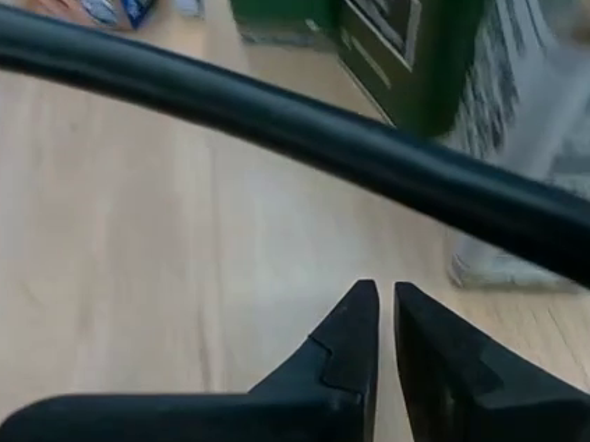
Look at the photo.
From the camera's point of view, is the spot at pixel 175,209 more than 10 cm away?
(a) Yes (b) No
a
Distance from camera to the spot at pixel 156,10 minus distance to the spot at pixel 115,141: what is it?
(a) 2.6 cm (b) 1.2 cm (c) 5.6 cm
c
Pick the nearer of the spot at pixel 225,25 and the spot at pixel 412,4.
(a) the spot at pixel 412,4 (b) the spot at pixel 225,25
a
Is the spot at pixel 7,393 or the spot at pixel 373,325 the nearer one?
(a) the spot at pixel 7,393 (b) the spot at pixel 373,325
b
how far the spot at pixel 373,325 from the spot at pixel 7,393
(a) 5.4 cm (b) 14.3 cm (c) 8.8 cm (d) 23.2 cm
b
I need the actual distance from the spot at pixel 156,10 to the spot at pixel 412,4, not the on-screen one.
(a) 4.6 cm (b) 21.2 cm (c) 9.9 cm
b
